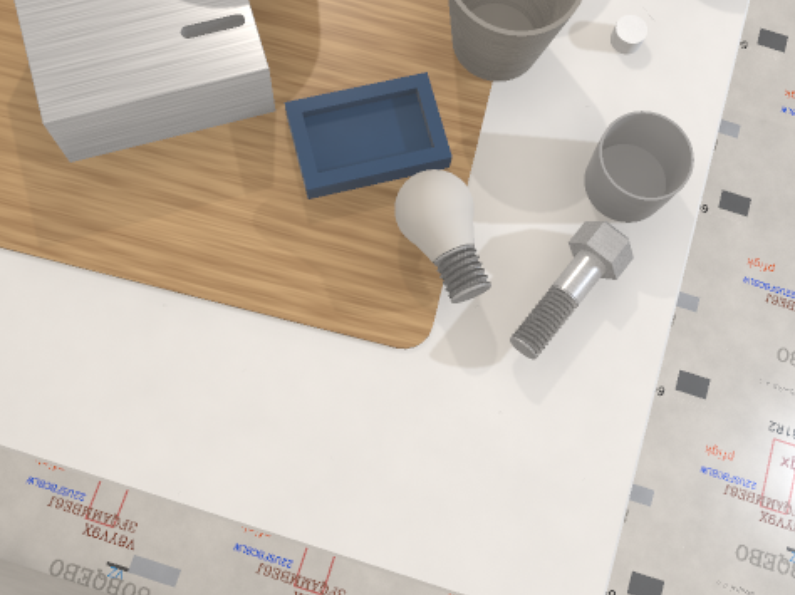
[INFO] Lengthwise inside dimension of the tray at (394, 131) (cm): 7.2
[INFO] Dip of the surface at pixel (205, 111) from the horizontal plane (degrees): 90
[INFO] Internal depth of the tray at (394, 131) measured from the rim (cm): 0.8
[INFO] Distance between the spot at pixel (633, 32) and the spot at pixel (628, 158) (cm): 8.3
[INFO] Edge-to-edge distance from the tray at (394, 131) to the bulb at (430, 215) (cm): 0.9
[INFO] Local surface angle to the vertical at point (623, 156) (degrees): 90
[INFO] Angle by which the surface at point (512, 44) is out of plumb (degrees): 9
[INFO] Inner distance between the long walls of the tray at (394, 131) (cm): 4.0
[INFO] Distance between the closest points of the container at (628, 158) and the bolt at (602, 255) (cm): 1.4
